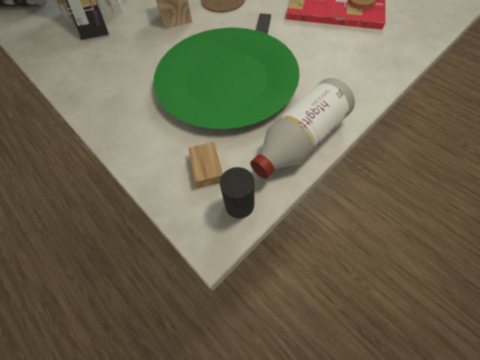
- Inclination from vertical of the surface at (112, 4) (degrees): 0 degrees
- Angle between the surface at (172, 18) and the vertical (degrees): 0 degrees
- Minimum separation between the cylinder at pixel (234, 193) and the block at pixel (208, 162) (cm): 2.1cm
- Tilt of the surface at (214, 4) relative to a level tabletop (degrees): 0 degrees
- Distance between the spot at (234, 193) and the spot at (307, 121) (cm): 13.2cm
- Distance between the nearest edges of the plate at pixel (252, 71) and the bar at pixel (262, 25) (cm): 1.1cm
